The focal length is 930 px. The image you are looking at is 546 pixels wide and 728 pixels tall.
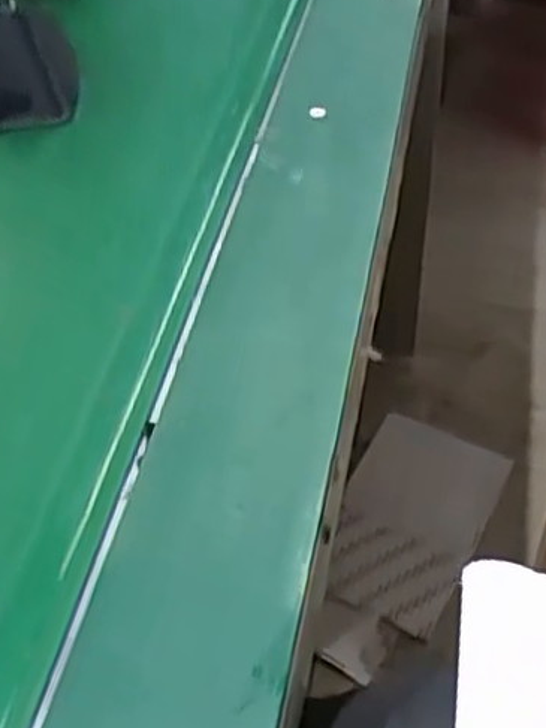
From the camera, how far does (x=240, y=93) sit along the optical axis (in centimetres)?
38.7

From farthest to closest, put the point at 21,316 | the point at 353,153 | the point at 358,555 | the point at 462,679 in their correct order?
the point at 358,555 > the point at 353,153 > the point at 21,316 > the point at 462,679

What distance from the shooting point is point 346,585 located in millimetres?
1045

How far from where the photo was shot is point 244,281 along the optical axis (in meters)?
0.306

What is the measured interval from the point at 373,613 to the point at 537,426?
377 millimetres

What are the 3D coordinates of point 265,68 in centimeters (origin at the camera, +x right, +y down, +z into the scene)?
(-0.3, -12.3, 40.1)

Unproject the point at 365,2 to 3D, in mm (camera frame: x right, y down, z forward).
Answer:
(43, -168, 446)

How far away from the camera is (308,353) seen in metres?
0.281

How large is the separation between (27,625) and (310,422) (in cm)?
9.2

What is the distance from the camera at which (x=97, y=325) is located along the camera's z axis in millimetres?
307

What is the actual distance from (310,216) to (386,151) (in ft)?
0.184

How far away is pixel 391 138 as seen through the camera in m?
0.370

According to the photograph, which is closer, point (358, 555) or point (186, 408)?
point (186, 408)

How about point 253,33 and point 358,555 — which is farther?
point 358,555

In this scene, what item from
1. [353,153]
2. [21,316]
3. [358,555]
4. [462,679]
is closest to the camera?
[462,679]

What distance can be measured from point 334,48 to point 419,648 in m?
0.730

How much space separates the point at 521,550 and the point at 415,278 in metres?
0.394

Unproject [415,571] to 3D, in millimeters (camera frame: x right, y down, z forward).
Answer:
(165, 241, 1066)

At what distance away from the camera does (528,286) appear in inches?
58.39

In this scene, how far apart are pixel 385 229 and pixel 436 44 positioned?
22.52 inches

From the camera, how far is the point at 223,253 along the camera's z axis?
31.7 cm

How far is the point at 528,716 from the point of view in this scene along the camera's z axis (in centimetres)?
18.8
